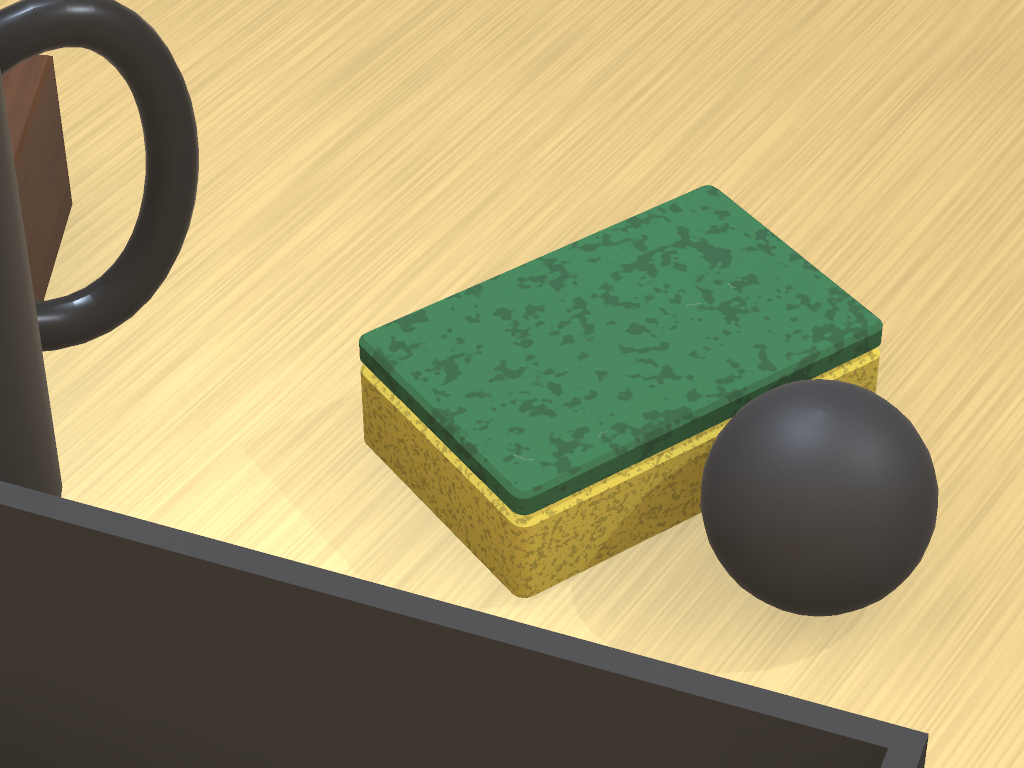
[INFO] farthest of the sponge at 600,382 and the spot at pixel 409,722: the sponge at 600,382
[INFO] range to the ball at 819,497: 49.5 centimetres
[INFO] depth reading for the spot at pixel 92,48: 50.9 centimetres
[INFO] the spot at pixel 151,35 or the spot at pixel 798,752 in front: the spot at pixel 798,752
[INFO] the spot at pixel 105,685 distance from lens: 45.8 centimetres
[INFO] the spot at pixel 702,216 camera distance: 56.9 centimetres
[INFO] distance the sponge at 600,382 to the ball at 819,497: 5.5 centimetres
